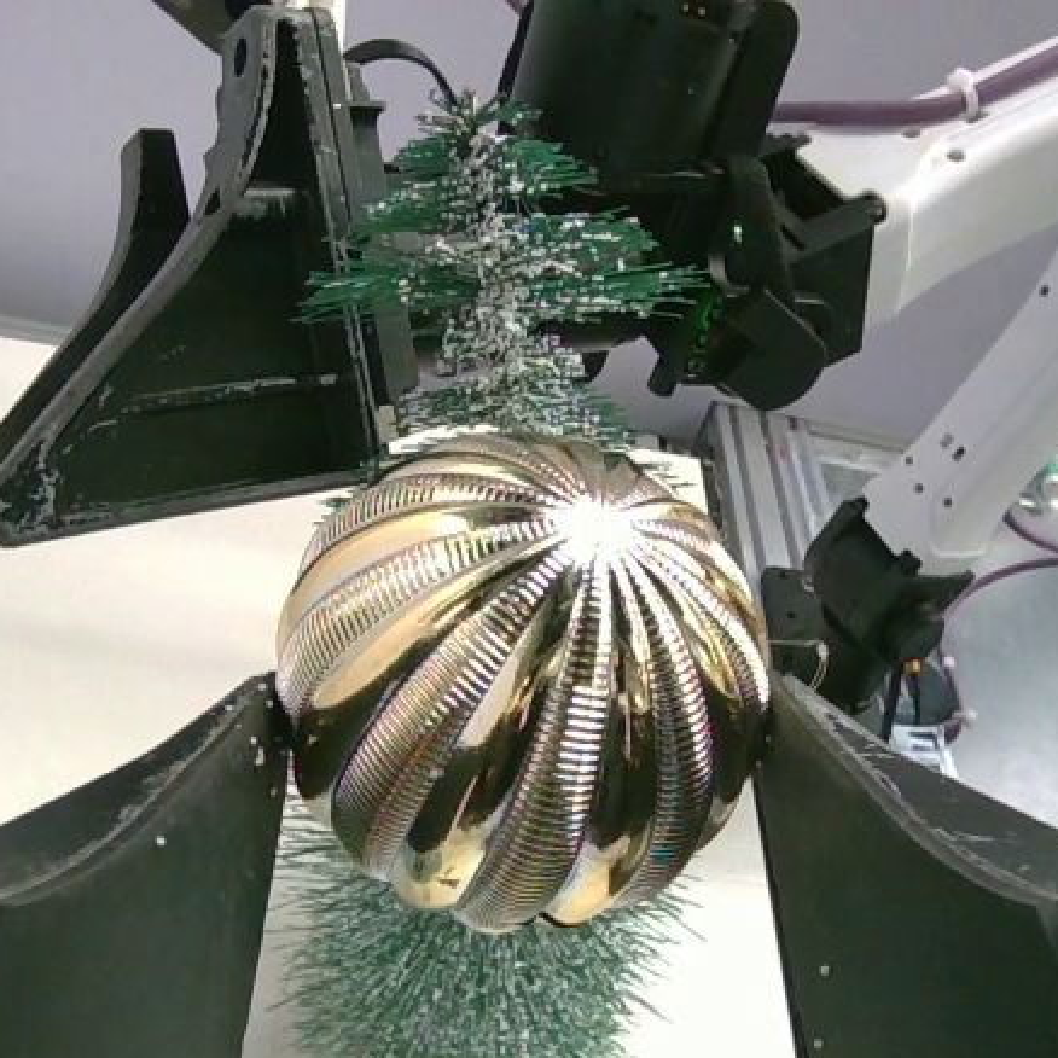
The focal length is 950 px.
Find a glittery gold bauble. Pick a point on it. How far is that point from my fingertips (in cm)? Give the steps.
Where the fingertips would meet: pixel (530, 699), depth ≈ 14.9 cm
Glittery gold bauble: pixel (525, 689), depth ≈ 12.7 cm
Ahead = object depth − fingertip depth = 12.7 − 14.9 = -2.2 cm
Right of the fingertips ≈ 0.0 cm
Down from the fingertips ≈ -0.4 cm
Total distance = √(ahead² + right² + down²) = √((-2.2)² + 0.0² + (-0.4)²) = 2.2 cm
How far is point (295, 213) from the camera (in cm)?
20.8
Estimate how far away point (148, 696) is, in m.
0.548
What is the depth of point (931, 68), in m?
0.656
